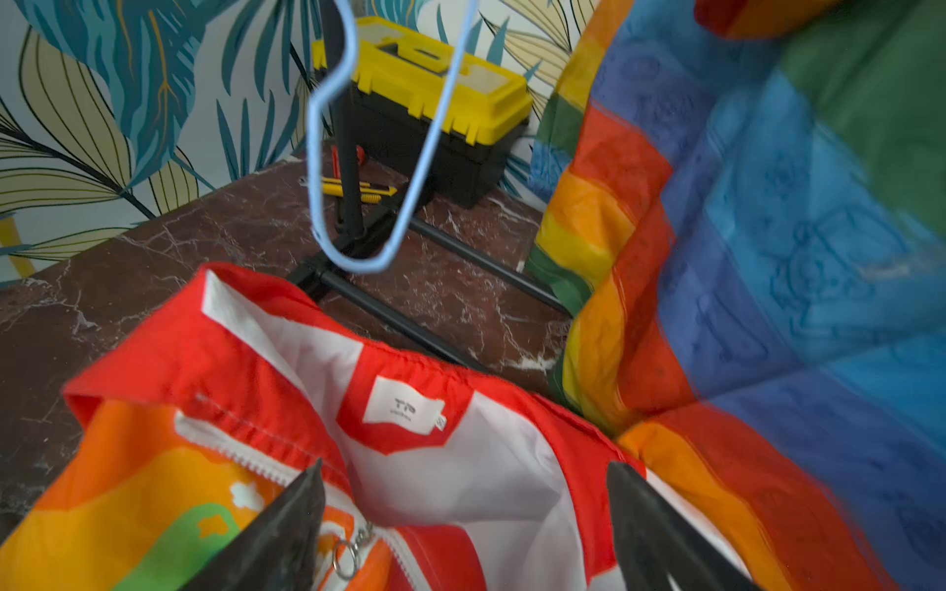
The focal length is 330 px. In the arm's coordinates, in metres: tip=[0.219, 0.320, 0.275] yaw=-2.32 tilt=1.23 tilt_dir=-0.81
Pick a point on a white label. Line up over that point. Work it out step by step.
White label: pixel (399, 405)
Going straight down, the gripper lands at: (425, 551)
Error right in the picture ≈ -0.026 m
Error up in the picture ≈ 0.069 m
Picture right, in the arm's axes = (cos(yaw), sin(yaw)) = (cos(-2.32), sin(-2.32)) = (-0.681, -0.732)
Picture up, in the arm's axes = (-sin(yaw), cos(yaw)) = (0.732, -0.681)
Move = error right · picture right + error up · picture up = -0.026 · (-0.681, -0.732) + 0.069 · (0.732, -0.681) = (0.068, -0.028) m
New position = tip + move = (0.219, 0.320) + (0.068, -0.028) = (0.287, 0.292) m
Distance to move = √(0.068² + (-0.028)²) = 0.074 m
Lined up before moving (within 0.02 m)? 0.074 ≥ 0.02, so no
